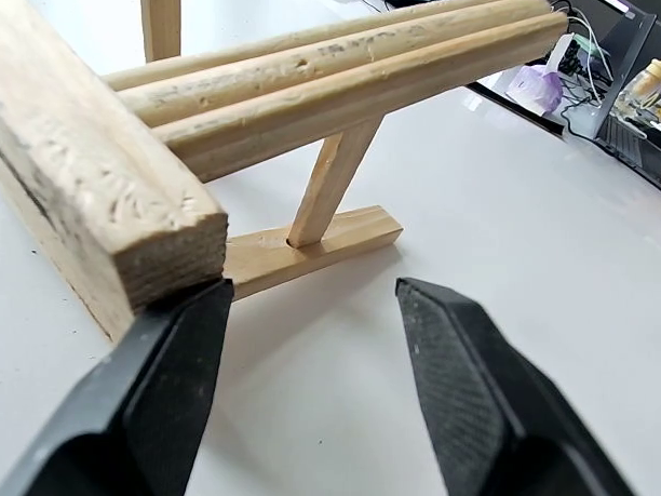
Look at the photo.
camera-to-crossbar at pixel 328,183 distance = 168 mm
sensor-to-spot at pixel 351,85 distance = 113 mm
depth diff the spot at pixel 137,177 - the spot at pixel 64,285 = -99 mm
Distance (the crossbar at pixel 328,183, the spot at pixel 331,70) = 60 mm
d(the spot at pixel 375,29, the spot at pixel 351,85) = 33 mm
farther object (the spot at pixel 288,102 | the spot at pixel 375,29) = the spot at pixel 375,29
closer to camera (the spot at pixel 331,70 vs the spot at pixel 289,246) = the spot at pixel 331,70
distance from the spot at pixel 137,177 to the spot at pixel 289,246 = 144 mm
